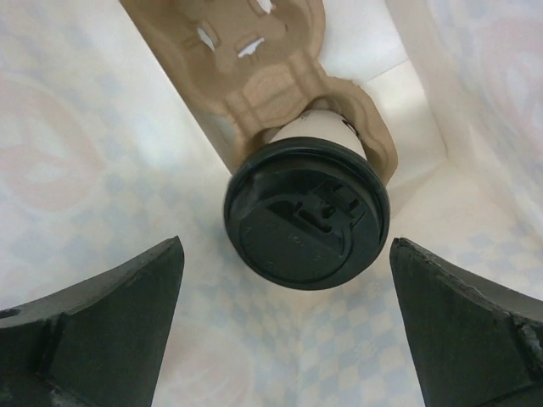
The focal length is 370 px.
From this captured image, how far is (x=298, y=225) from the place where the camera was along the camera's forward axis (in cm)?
17.9

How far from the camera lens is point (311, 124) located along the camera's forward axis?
0.695 feet

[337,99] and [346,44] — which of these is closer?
[337,99]

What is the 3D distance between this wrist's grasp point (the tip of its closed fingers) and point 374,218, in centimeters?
5.3

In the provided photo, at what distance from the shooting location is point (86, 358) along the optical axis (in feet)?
0.266

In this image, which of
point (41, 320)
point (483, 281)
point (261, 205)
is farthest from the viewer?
point (261, 205)

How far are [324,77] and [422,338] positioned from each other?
7.00 inches

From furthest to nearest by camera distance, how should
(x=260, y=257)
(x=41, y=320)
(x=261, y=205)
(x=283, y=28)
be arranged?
(x=283, y=28)
(x=260, y=257)
(x=261, y=205)
(x=41, y=320)

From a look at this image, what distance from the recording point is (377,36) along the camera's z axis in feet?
0.891

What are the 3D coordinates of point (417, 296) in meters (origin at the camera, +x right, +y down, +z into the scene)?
(0.047, 0.030, 0.116)

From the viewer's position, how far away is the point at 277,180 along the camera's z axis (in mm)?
175

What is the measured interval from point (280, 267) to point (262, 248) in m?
0.016

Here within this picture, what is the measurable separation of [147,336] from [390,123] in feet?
0.839

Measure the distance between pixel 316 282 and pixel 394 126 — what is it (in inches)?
6.66

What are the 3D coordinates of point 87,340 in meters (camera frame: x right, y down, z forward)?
(-0.040, 0.030, 0.081)

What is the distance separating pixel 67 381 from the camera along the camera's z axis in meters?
0.074

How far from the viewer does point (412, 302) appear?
0.397 feet

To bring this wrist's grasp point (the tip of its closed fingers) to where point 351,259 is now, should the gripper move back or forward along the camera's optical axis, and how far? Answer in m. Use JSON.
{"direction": "forward", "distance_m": 0.038}

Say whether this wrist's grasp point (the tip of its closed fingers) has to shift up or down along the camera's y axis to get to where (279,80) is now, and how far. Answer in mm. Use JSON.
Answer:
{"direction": "up", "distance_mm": 95}

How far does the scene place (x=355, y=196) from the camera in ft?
0.567

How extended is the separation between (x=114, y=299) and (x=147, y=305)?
0.071 ft

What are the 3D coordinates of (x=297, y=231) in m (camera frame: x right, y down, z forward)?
(0.013, 0.014, 0.181)

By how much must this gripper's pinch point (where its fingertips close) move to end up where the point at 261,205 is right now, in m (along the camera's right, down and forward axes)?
(-0.011, -0.016, 0.025)

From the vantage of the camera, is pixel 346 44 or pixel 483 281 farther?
pixel 346 44

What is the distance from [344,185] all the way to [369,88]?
0.490 feet

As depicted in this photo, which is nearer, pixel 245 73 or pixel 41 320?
pixel 41 320

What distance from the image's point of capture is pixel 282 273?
199mm
